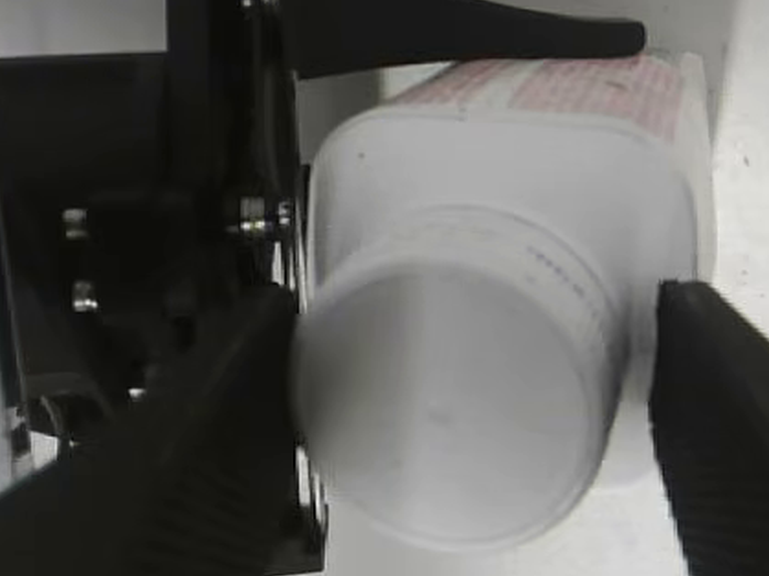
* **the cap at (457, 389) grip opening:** 3.5 cm
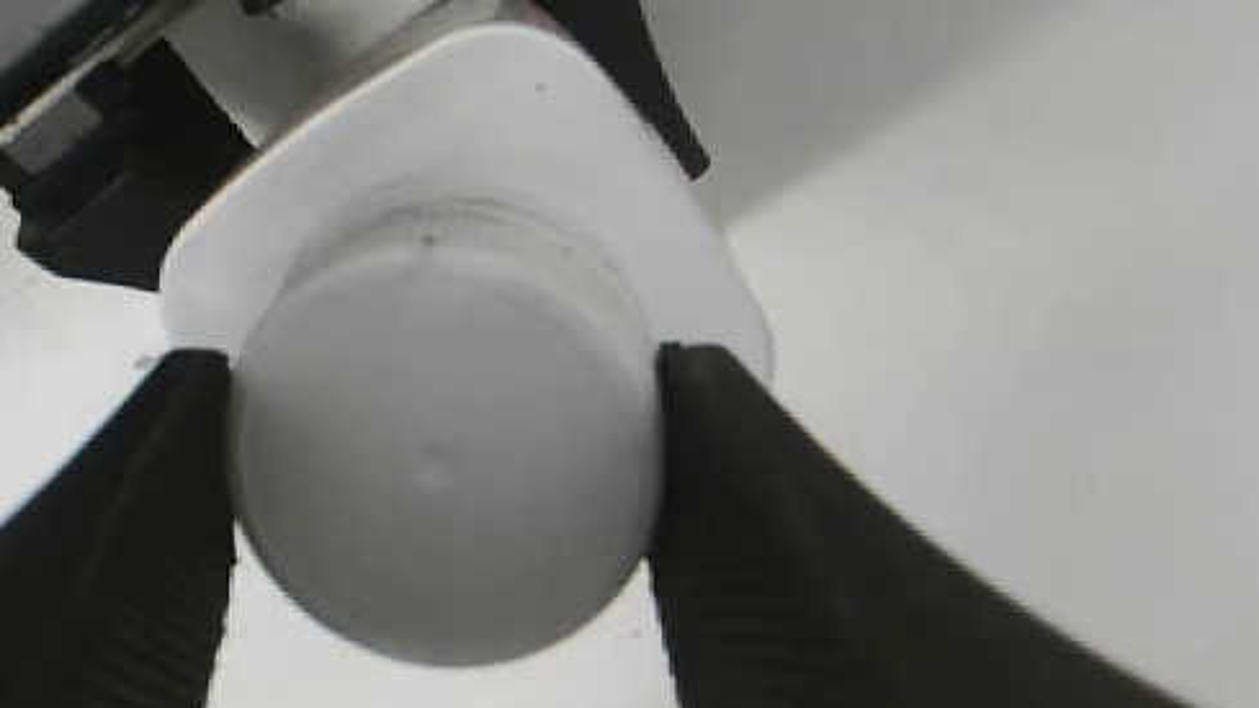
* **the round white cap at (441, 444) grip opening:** 3.6 cm
